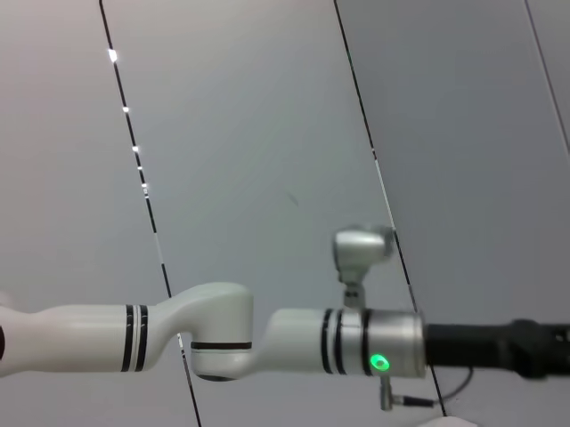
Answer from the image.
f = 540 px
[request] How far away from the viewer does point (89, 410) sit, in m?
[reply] Point (89, 410) sits about 0.826 meters away.
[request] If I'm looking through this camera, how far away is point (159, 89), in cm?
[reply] Point (159, 89) sits about 90.8 centimeters away.
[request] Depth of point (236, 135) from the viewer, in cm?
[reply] 92.4 centimeters, roughly.
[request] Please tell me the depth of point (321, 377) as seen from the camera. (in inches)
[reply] Point (321, 377) sits about 35.8 inches away.
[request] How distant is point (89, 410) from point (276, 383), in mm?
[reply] 291 millimeters
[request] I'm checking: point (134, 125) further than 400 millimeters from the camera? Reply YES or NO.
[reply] YES
